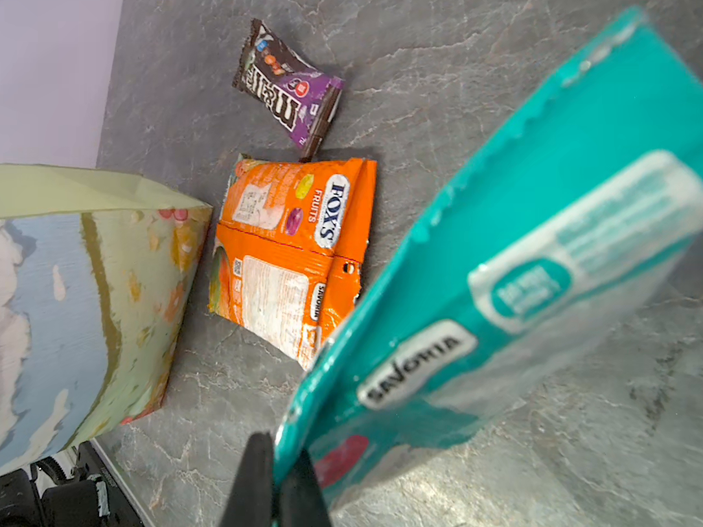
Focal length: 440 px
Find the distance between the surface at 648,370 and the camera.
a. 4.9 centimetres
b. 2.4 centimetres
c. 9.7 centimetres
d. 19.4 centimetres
d. 19.4 centimetres
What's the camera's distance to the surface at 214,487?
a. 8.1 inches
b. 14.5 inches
b. 14.5 inches
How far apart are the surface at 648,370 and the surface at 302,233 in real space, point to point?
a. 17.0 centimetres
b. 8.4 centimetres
a. 17.0 centimetres
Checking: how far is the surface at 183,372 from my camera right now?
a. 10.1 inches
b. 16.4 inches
b. 16.4 inches
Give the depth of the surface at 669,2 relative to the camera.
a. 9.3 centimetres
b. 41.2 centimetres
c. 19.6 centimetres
c. 19.6 centimetres
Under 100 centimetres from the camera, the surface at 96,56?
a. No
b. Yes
b. Yes
